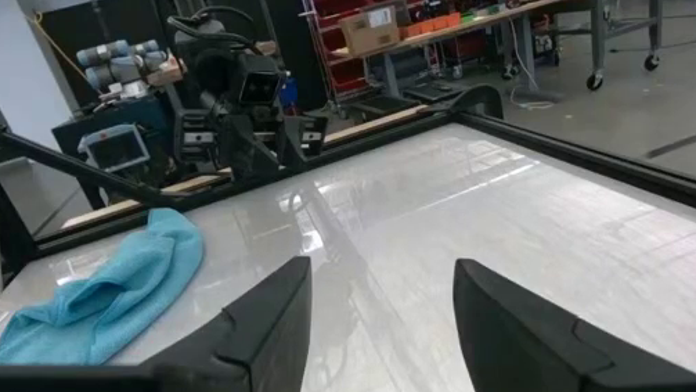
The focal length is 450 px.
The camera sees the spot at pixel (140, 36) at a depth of 10.1 ft.
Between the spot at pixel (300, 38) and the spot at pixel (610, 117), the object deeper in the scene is the spot at pixel (300, 38).
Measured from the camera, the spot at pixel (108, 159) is 6.9 ft away.
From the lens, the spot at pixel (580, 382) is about 0.2 ft away.
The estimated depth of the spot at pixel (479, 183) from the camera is 1.8 ft.
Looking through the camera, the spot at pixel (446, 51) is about 15.2 ft away.
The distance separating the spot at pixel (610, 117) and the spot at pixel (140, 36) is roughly 10.8 ft.
